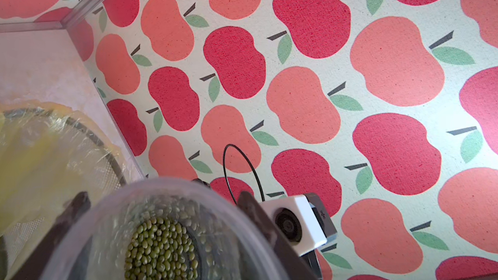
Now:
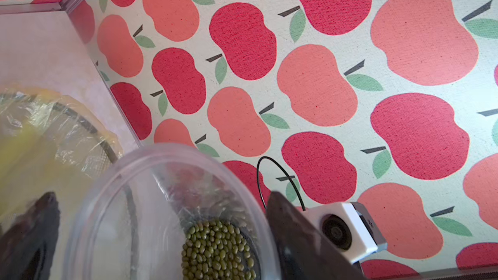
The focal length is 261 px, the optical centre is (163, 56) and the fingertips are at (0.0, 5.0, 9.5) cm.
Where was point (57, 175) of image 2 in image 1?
[67, 184]
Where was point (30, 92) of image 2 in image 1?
[48, 107]
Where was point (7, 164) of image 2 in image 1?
[23, 173]
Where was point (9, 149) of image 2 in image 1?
[26, 159]
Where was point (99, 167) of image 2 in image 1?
[104, 177]
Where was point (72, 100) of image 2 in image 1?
[82, 115]
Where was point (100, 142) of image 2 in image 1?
[106, 154]
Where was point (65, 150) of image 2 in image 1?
[76, 161]
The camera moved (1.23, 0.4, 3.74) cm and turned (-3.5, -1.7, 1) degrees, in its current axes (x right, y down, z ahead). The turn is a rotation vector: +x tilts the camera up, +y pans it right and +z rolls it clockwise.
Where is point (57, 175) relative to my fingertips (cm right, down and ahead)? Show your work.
In image 1: (67, 184)
Lens distortion: small
With the camera's turn undone = (67, 184) rotated by (3.5, 1.7, -1) degrees = (80, 165)
Disparity in x = 80 - 57 = 23 px
Pixels from centre = 80 - 163 = -83 px
Depth = (focal length · move right - pixels from centre · move ahead) / disparity = (261 · 1.23 - (-83) · 3.74) / 23 = (321.03 - (-310.42)) / 23 = 631.45 / 23 = 27.5 cm
Right of the camera ≈ -11.1 cm
Down from the camera ≈ 11.7 cm
From the fingertips = (right, down, depth) - fingertips = (-11.1, 11.7, 27.5) - (0.0, 5.0, 9.5) = (-11.1, 6.7, 18.0) cm
Between the fingers? no
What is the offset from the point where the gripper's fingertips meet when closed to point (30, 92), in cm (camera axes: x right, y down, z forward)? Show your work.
In image 1: (48, 107)
Lens distortion: small
With the camera's turn undone = (48, 107) rotated by (3.5, 1.7, -1) degrees = (59, 92)
Disparity in x = 59 - 30 = 29 px
Pixels from centre = 59 - 163 = -104 px
Depth = (focal length · move right - pixels from centre · move ahead) / disparity = (261 · 1.23 - (-104) · 3.74) / 29 = (321.03 - (-388.96)) / 29 = 709.99 / 29 = 24.5 cm
Right of the camera ≈ -12.5 cm
Down from the camera ≈ 3.2 cm
From the fingertips = (right, down, depth) - fingertips = (-12.5, 3.2, 24.5) - (0.0, 5.0, 9.5) = (-12.5, -1.8, 15.0) cm
Between the fingers? no
